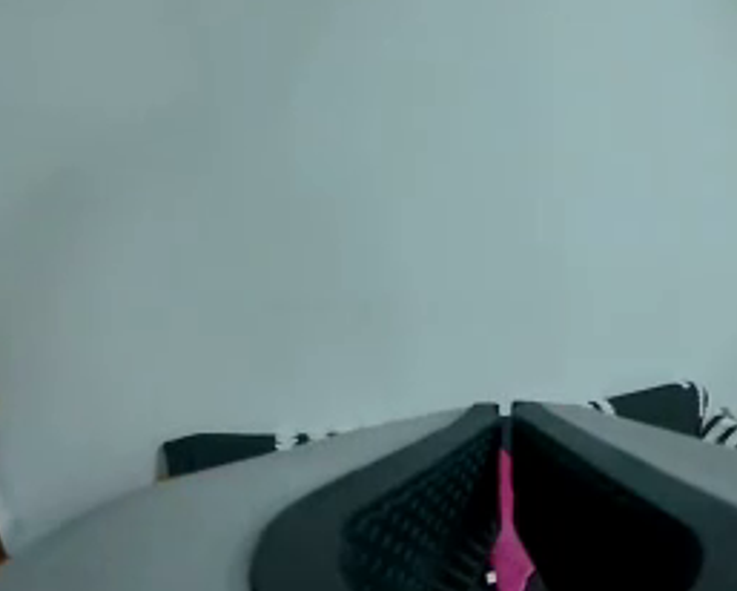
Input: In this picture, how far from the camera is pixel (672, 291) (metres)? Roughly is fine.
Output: roughly 1.13 metres
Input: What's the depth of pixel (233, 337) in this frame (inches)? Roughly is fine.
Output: roughly 35 inches
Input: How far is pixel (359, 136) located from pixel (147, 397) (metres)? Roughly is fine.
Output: roughly 0.66 metres
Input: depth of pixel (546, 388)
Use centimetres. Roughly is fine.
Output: roughly 111 centimetres
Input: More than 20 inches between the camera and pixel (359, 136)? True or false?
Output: true
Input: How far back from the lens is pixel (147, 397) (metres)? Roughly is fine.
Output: roughly 0.90 metres
